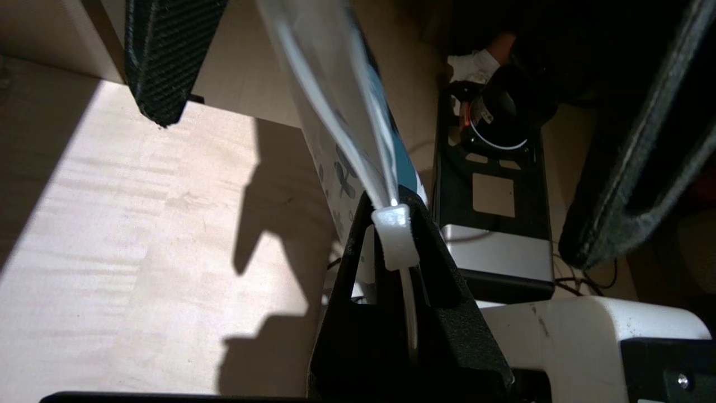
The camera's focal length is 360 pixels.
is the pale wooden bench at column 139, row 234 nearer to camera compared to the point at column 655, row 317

No

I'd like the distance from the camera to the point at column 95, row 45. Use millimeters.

Around 257 millimeters

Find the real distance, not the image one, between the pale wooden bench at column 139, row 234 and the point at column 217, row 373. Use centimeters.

Around 11.1 centimeters

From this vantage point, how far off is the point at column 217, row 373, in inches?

Around 9.4 inches

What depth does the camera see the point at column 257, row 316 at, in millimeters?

Around 258 millimeters

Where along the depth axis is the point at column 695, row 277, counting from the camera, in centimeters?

Around 121.7 centimeters

